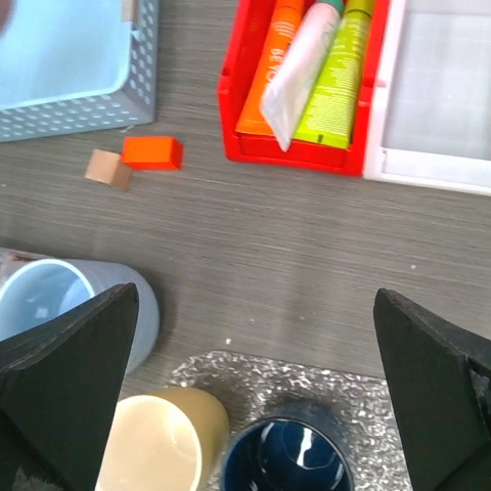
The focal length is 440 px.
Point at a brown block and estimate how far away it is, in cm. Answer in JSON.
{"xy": [106, 168], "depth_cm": 42.0}
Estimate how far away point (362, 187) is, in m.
0.39
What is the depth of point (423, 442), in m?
0.10
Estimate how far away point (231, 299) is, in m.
0.40
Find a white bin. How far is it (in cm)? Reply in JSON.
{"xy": [439, 174], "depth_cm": 34.2}
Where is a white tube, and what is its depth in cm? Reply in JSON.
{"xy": [301, 67], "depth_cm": 35.8}
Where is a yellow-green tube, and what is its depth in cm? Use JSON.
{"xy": [337, 82], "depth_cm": 36.6}
